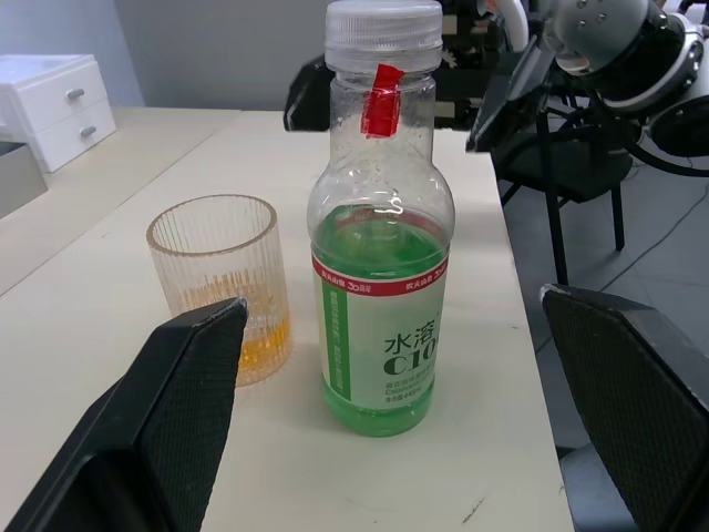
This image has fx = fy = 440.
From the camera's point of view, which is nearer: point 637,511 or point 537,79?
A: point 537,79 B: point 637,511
B
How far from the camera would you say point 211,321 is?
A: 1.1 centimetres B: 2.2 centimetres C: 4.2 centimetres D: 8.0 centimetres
D
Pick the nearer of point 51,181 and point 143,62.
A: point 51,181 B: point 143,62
A
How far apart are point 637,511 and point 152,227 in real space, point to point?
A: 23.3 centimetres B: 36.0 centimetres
A
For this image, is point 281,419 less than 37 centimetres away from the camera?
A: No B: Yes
B
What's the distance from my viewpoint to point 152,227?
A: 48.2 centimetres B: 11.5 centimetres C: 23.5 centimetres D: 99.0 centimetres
C
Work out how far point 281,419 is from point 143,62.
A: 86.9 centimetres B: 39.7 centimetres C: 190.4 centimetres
A
